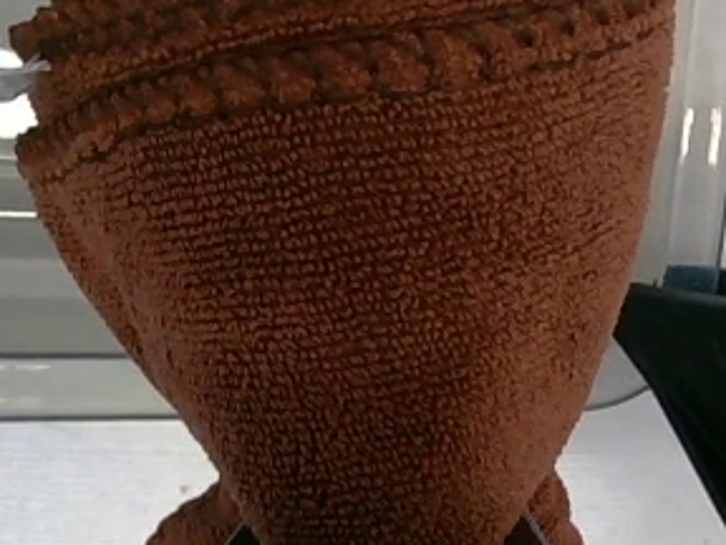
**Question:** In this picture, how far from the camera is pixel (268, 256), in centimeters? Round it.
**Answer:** 9 centimeters.

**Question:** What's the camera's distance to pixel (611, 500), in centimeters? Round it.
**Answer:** 39 centimeters.

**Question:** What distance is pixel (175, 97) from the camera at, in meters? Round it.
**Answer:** 0.09 meters.

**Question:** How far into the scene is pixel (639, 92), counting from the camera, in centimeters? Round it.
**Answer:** 10 centimeters.

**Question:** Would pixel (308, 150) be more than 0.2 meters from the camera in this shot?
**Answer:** No.

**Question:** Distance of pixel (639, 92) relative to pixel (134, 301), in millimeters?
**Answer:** 56 millimeters.

